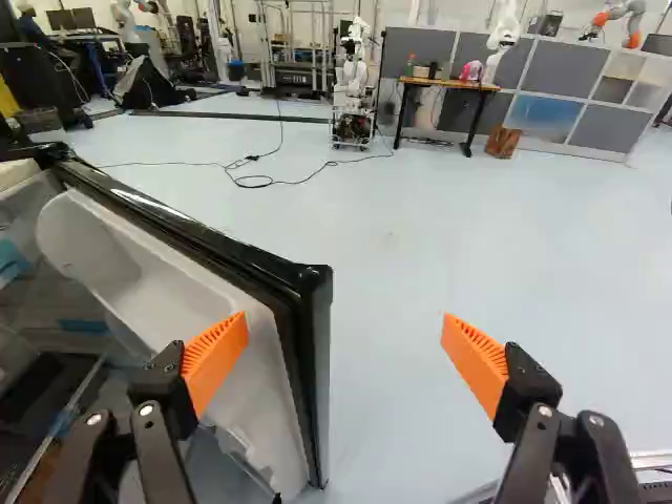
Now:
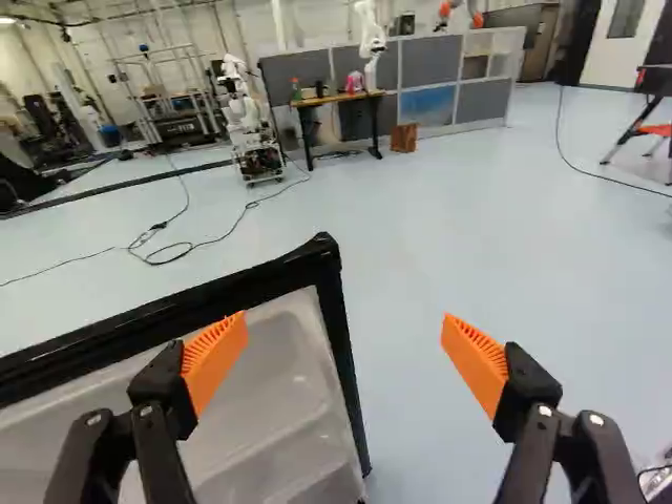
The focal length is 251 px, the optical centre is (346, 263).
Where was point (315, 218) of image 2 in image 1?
[381, 192]
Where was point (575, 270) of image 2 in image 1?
[622, 324]
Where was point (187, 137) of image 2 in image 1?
[297, 88]
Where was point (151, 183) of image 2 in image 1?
[256, 121]
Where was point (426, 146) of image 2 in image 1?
[525, 158]
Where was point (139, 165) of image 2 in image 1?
[250, 103]
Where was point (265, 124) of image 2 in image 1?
[369, 92]
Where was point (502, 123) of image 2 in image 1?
[622, 159]
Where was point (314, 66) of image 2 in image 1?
[436, 46]
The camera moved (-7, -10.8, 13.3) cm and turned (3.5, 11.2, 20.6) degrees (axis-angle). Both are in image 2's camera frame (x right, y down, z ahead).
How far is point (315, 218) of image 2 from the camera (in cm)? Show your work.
Match in image 1: (381, 192)
Lens distortion: small
Corrected for the turn = (381, 192) rotated by (-3.5, -11.2, -20.6) degrees = (308, 209)
Shift in y = 209 - 218 = -9 px, too small to triangulate
Depth by eye ≈ 203.8 cm
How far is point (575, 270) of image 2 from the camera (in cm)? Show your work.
Match in image 1: (622, 324)
Lens distortion: too large to triangulate
Depth by eye ≈ 129.9 cm
